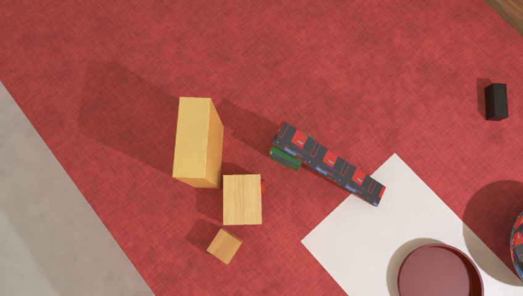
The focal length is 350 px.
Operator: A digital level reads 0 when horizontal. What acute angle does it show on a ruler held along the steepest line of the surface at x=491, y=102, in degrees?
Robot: 89
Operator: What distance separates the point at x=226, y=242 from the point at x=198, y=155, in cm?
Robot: 18.9
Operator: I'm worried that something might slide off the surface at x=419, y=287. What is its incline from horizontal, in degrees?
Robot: 0
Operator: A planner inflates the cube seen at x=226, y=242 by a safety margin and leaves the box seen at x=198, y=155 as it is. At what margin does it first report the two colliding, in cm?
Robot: 7.5
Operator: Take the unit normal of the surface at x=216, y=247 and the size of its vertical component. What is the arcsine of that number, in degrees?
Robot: 90
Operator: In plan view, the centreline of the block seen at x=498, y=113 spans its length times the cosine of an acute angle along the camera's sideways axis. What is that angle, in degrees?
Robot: 86
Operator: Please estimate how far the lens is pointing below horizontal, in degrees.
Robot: 79
